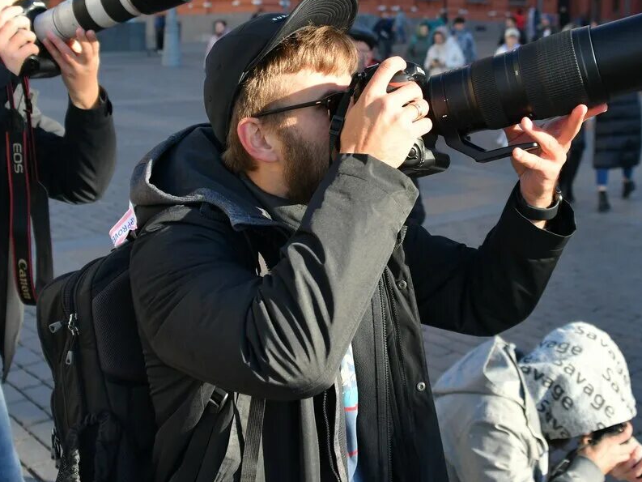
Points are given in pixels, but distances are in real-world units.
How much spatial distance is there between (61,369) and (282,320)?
1.55ft

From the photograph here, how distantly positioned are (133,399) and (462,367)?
3.91 ft

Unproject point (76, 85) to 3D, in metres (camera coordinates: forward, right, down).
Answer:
(2.44, -0.66, -0.42)

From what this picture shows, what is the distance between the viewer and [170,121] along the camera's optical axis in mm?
13745

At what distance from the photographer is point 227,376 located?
4.46 feet

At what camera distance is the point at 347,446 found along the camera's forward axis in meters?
1.66

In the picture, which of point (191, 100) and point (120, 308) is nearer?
point (120, 308)

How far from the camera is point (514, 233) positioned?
1.79 meters

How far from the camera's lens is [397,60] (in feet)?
4.91

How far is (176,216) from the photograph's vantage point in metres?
1.48

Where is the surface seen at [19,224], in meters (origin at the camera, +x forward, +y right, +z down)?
(2.41, -0.80, -0.04)

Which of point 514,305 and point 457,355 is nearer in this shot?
point 514,305

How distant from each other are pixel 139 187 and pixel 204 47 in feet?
108

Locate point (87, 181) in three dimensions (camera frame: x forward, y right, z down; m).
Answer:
(2.65, -0.68, -0.17)

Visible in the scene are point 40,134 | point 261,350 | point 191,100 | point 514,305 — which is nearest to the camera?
point 261,350

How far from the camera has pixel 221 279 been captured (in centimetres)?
138

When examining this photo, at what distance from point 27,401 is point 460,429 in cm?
268

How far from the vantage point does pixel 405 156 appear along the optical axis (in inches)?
57.1

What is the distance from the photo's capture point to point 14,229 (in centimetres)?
241

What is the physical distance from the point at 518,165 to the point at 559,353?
935 millimetres

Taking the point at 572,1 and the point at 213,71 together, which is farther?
the point at 572,1

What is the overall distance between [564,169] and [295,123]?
7350mm

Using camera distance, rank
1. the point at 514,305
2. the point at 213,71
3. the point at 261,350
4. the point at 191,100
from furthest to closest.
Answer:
the point at 191,100 → the point at 514,305 → the point at 213,71 → the point at 261,350
